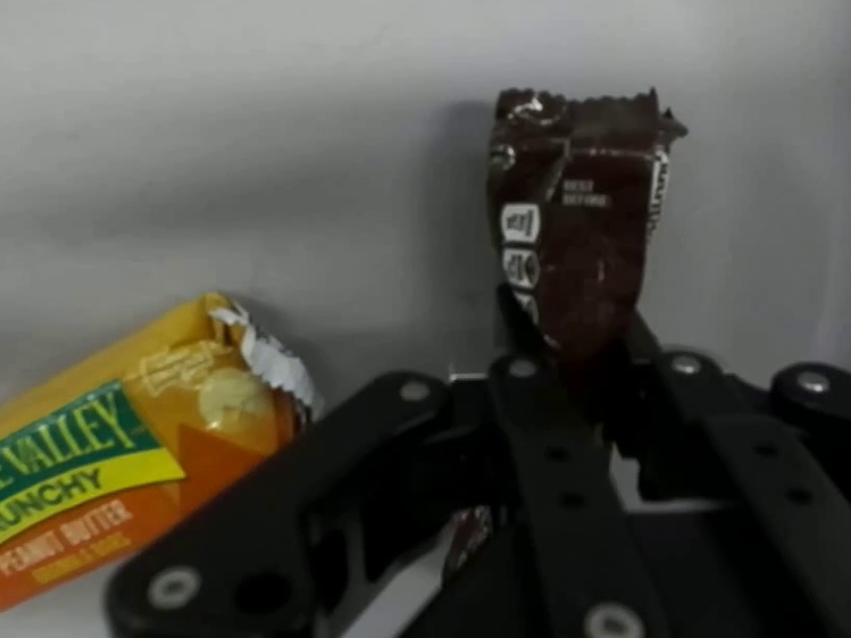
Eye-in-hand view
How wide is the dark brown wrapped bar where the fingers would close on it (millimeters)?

Somewhere near 28 millimeters.

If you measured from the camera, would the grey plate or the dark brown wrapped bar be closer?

Should be the dark brown wrapped bar.

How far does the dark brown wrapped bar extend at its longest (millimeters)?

About 47 millimeters.

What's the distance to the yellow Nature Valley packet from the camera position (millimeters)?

I'd estimate 154 millimeters.

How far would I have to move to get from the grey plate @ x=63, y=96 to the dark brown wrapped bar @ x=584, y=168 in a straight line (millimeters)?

Roughly 106 millimeters.

